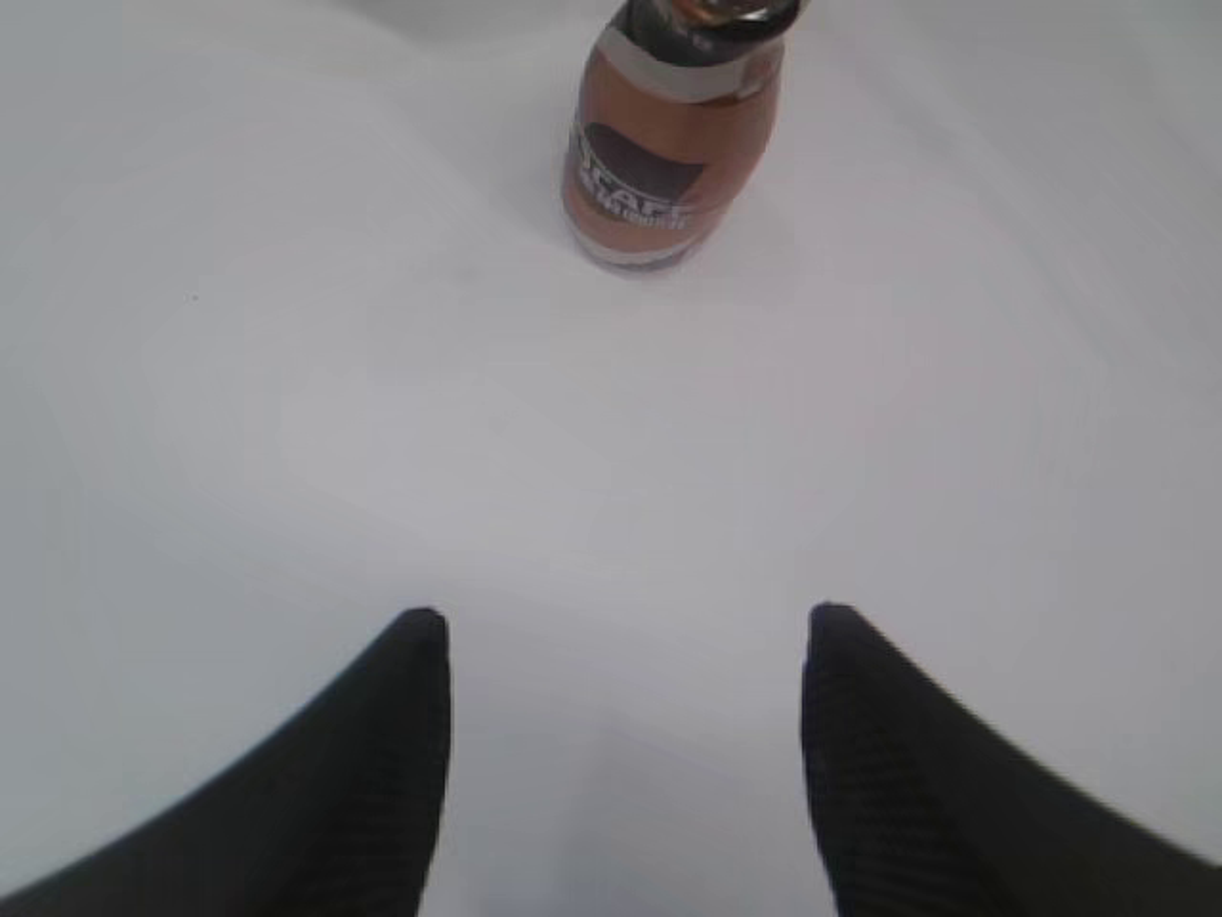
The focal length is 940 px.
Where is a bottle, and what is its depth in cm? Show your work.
Position in the image: (676, 106)
Endpoints: (579, 99), (764, 148)
Size in the image = √((764 - 579)² + (148 - 99)²) = 191 px
Physical size ≈ 5.0 cm
Distance from the camera = focal length · physical size / size in the image = 940 · 5.0 / 191 = 24.6 cm
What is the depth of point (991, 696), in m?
0.315
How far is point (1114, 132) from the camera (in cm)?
35.7
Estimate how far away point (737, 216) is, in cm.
32.9
